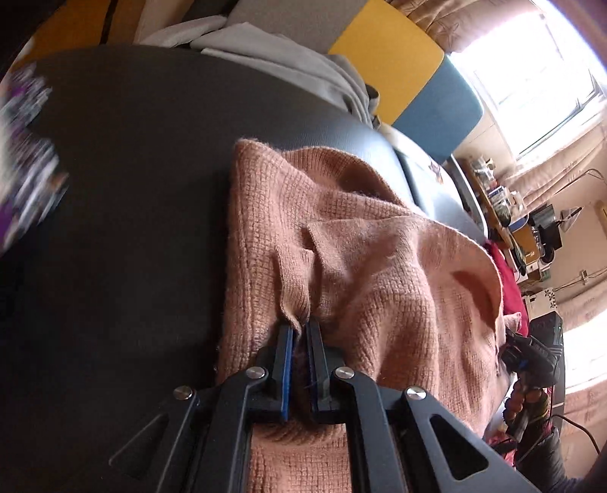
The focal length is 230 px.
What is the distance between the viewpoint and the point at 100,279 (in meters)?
0.084

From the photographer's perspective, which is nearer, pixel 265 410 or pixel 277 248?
pixel 265 410

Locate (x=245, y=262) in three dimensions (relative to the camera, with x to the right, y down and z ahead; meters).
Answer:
(-0.028, -0.001, 0.122)

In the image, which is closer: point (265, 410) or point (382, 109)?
point (265, 410)

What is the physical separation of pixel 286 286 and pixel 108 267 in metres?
0.097

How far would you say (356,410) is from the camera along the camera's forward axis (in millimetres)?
62

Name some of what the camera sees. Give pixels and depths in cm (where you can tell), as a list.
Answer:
- grey garment (288, 65): 41.6 cm
- pink knit sweater (364, 258): 16.2 cm
- red garment (508, 277)
- dark table (125, 197)

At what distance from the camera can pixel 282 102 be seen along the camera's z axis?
0.751 ft

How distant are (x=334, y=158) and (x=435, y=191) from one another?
285 mm

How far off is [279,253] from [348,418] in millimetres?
92

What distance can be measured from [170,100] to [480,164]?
165.6 cm

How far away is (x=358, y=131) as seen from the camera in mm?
295

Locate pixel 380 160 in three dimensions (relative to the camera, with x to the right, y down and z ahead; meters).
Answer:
(0.112, -0.143, 0.286)

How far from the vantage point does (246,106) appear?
19.1 cm

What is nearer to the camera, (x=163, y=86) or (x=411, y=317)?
(x=411, y=317)

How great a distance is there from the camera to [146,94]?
0.445ft

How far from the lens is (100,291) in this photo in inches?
3.22

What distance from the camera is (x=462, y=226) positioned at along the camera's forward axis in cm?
39.3
